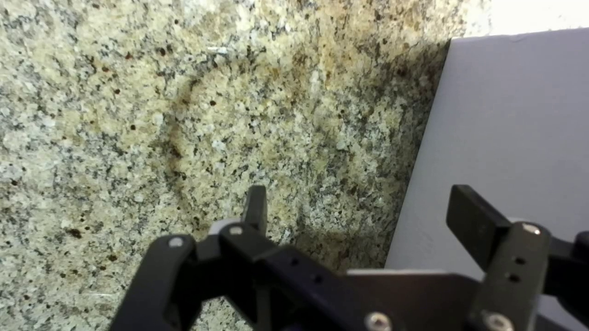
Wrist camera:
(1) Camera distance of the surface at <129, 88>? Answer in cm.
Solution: ~29.7 cm
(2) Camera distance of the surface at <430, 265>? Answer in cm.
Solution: ~30.9 cm
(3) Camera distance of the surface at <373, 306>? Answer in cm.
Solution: ~7.3 cm
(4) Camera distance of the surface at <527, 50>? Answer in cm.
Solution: ~24.7 cm
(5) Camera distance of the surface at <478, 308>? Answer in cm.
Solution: ~7.3 cm
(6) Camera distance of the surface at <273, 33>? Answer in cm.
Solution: ~30.5 cm
